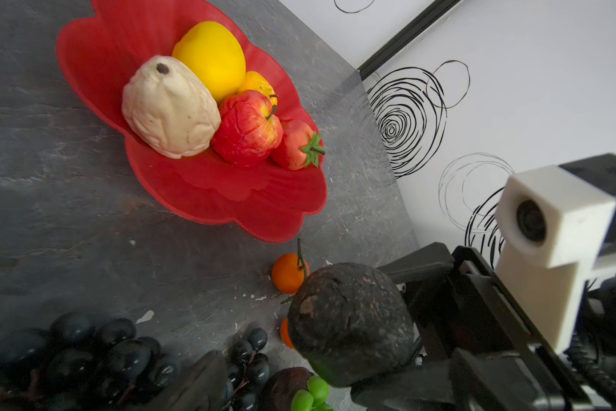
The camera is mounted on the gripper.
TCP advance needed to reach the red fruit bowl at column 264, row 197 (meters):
0.216
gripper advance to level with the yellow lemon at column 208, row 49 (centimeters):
21.4
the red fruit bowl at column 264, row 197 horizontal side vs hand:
left
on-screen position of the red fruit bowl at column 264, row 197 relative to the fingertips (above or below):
above
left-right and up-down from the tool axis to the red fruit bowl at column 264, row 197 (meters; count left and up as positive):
[0.086, -0.020]
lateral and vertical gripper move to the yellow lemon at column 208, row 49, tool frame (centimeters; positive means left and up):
[11.9, 12.1]
